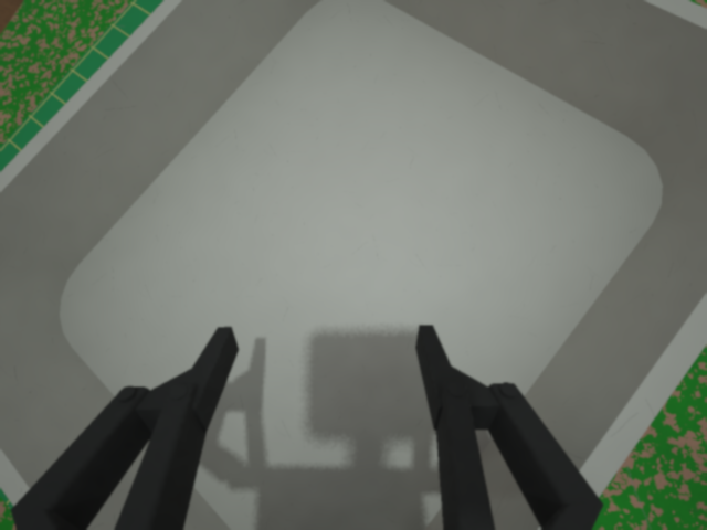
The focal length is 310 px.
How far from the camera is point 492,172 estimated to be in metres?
0.165

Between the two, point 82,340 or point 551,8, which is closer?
point 551,8

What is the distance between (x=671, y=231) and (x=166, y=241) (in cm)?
25.2

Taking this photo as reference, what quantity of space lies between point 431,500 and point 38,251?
0.761ft

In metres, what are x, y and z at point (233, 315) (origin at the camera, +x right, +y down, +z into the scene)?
(-0.065, 0.027, 0.167)

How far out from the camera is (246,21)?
171 mm

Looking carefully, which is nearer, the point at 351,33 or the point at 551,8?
the point at 551,8

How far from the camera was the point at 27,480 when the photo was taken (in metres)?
0.109

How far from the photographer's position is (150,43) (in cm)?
14.2

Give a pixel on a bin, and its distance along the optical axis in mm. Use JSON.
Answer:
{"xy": [360, 239], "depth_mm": 167}

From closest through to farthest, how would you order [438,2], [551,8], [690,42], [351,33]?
[690,42] → [551,8] → [438,2] → [351,33]

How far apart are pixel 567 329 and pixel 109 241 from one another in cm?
25.5

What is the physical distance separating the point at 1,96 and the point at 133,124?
0.158m

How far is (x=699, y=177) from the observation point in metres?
0.135

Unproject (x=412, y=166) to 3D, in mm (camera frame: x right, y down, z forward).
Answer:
(33, -55, 171)

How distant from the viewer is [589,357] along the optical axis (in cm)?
12.3

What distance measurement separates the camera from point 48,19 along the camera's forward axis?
228 mm

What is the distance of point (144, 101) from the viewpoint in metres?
0.155
